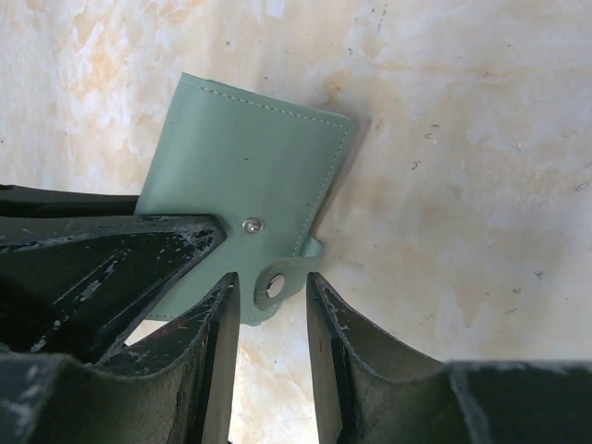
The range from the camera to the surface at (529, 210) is thirteen centimetres.
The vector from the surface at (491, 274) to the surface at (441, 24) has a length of nine centimetres.
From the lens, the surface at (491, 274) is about fourteen centimetres away.
